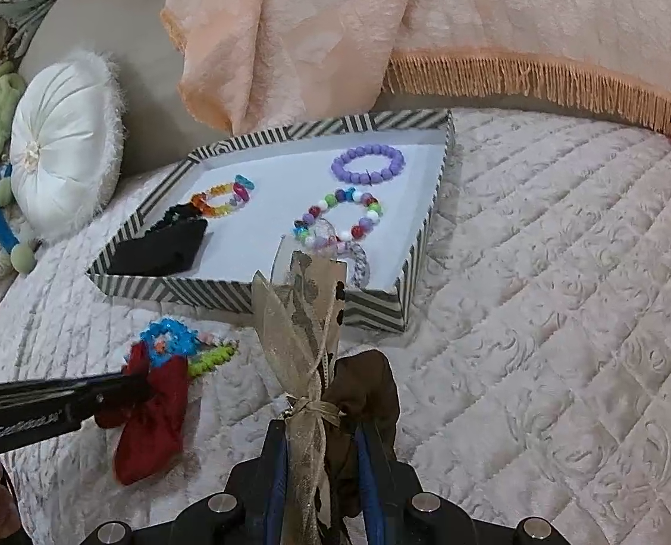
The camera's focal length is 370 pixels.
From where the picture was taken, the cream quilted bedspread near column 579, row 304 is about 178 mm away.
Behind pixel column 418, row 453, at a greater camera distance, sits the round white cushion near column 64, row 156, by 336 mm.
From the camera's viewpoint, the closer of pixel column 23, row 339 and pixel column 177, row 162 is pixel column 23, row 339.
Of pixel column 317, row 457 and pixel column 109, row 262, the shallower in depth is pixel column 317, row 457.
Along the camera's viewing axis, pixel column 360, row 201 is 294 mm out.
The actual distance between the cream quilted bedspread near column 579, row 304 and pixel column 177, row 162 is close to 678 mm.
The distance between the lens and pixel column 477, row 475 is 134 mm.
